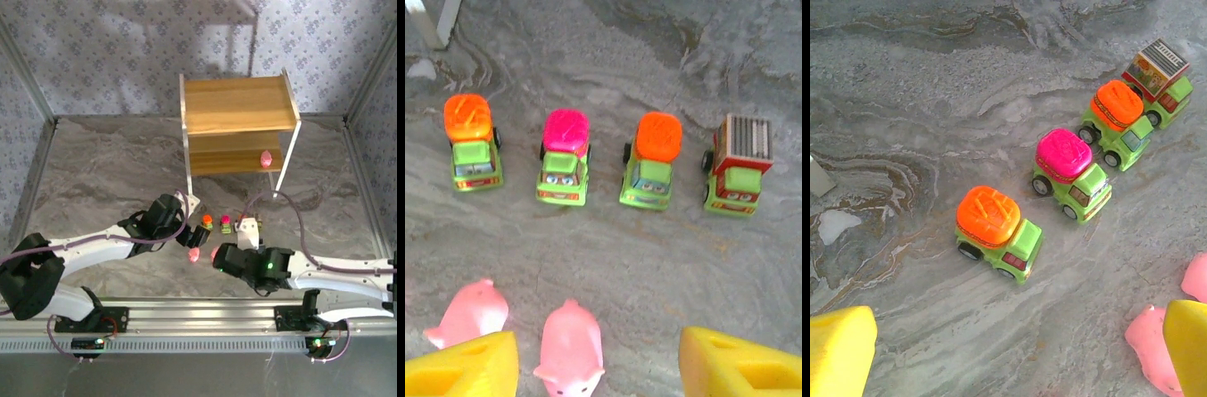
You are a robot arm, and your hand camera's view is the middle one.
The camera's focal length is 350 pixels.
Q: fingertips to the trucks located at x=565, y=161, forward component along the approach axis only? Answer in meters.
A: 0.117 m
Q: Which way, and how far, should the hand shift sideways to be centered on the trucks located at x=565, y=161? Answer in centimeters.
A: 1.7 cm left
